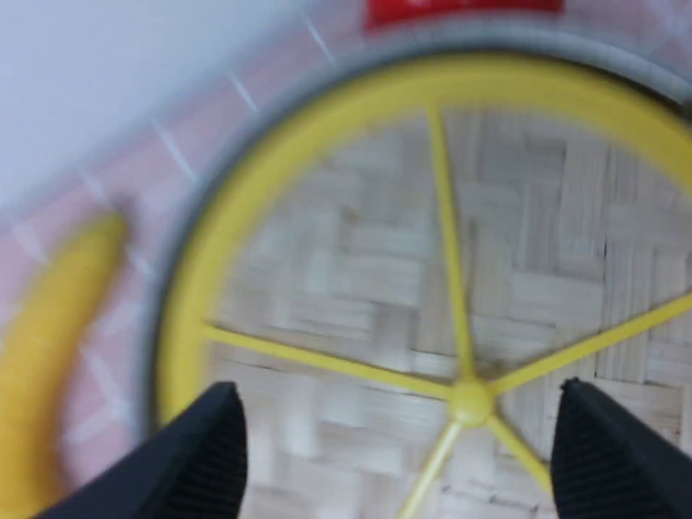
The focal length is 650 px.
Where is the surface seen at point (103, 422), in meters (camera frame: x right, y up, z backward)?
(-0.118, -0.079, -0.326)

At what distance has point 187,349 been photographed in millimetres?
199

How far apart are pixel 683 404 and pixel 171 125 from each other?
0.862 ft

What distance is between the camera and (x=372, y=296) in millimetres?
185

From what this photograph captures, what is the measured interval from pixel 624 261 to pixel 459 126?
6.1 cm

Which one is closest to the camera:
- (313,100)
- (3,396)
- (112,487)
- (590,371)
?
(112,487)

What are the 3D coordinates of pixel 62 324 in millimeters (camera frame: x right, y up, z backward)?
(-132, -30, -315)

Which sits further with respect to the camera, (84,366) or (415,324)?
(84,366)

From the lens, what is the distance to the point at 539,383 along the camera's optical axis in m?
0.175

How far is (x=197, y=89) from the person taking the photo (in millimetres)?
334

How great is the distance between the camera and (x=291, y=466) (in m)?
0.188

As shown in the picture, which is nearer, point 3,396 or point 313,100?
point 313,100

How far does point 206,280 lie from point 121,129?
0.574 feet

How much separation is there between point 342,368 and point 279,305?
2.6cm

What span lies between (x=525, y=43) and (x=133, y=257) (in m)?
0.212

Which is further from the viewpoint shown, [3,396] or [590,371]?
[3,396]

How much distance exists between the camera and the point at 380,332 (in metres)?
0.184

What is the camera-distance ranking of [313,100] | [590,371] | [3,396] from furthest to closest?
[3,396]
[313,100]
[590,371]

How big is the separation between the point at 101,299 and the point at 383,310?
0.190 meters

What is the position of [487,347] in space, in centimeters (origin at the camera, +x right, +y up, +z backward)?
(3.9, -2.4, -17.8)

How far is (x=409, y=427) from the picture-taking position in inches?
7.12

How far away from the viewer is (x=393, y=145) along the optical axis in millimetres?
191

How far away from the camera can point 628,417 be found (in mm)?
97
